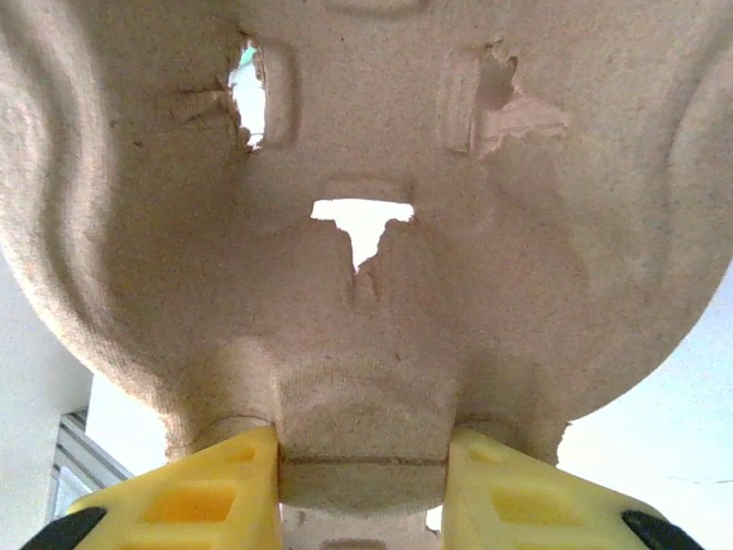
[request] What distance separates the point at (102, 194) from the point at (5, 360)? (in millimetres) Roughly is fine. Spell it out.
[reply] Six hundred eighty-nine millimetres
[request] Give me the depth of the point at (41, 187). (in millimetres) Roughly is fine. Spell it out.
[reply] Sixty-five millimetres
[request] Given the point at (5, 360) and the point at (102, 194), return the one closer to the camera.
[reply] The point at (102, 194)
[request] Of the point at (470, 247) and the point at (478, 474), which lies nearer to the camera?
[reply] The point at (478, 474)
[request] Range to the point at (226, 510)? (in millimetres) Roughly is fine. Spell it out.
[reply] Seventy-one millimetres
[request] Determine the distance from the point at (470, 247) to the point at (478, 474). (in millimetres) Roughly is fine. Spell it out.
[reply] Forty-two millimetres
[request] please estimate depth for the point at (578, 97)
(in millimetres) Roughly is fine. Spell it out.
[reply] Seventy-seven millimetres
